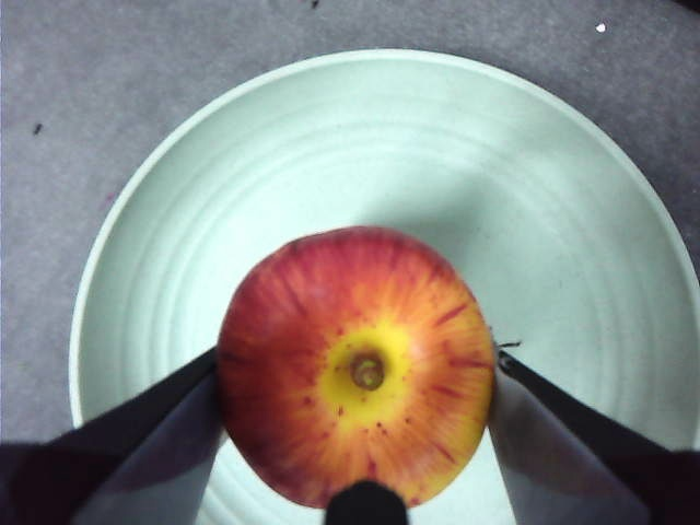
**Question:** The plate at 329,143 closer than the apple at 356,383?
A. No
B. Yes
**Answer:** A. No

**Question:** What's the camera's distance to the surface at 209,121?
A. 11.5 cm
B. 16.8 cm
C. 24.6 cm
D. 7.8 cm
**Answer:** B. 16.8 cm

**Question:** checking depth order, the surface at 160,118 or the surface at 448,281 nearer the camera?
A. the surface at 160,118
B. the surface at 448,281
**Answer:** B. the surface at 448,281

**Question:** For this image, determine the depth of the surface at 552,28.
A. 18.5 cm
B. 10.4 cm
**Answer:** A. 18.5 cm

